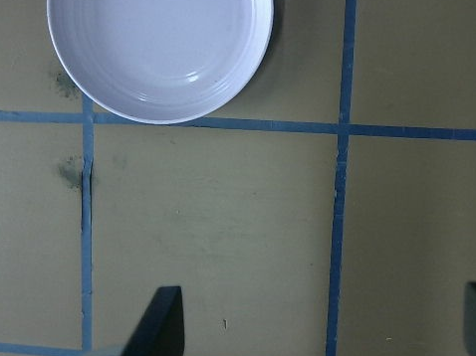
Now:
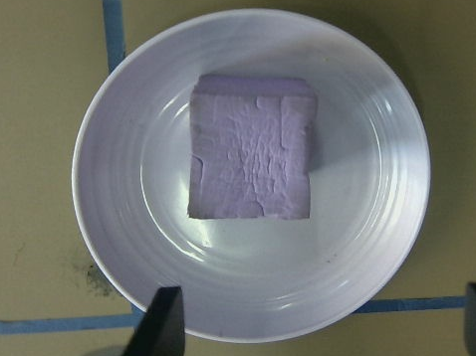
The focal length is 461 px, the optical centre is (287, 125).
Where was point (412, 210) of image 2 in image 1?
[266, 34]
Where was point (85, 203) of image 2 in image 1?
[54, 13]
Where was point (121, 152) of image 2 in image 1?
out of view
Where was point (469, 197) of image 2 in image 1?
[319, 41]
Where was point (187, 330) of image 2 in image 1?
[110, 110]
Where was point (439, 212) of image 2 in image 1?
[297, 51]
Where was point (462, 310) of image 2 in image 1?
[320, 136]
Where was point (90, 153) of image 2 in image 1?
out of view
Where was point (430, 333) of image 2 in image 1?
[296, 153]
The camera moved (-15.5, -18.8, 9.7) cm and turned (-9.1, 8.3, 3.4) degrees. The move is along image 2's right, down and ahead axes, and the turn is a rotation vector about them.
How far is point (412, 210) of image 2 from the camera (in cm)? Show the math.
Match in image 1: (266, 34)
Lens distortion: small
Without the rotation = (266, 34) rotated by (9.1, -8.3, -3.4) degrees = (187, -44)
Disparity in y = -44 − 210 = -254 px
Pixels from centre = -44 − 125 = -169 px
Depth = (focal length × move down − pixels from centre × move ahead) / disparity = (461 × (-18.8) − (-169) × 9.7) / (-254) = (-8666.8 − (-1639.3)) / (-254) = -7027.5 / (-254) = 27.7 cm
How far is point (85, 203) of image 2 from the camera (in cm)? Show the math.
Match in image 1: (54, 13)
Lens distortion: small
Without the rotation = (54, 13) rotated by (9.1, -8.3, -3.4) degrees = (-63, -65)
Disparity in y = -65 − 203 = -268 px
Pixels from centre = -65 − 125 = -190 px
Depth = (focal length × move down − pixels from centre × move ahead) / disparity = (461 × (-18.8) − (-190) × 9.7) / (-268) = (-8666.8 − (-1843)) / (-268) = -6823.8 / (-268) = 25.5 cm
